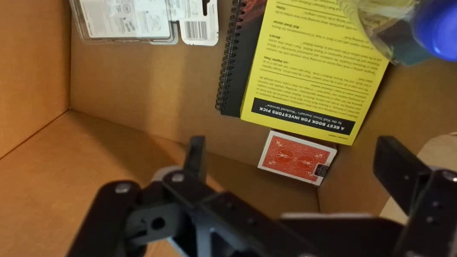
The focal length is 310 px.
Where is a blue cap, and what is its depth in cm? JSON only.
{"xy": [455, 25], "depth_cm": 13.9}
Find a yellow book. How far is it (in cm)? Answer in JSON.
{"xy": [313, 70], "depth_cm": 34.0}
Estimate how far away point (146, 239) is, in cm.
11.3
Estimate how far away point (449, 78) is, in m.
0.230
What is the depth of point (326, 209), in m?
0.393
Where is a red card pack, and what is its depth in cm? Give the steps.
Pixel: (296, 157)
Opposite edges: (263, 146), (329, 166)
Span in the image = √((329 - 263)² + (166 - 146)²) = 69 px
Physical span ≈ 9.3 cm
Depth = focal length · physical span / span in the image = 310 · 9.3 / 69 = 41.8 cm
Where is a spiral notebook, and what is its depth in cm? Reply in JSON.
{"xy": [234, 92], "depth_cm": 40.0}
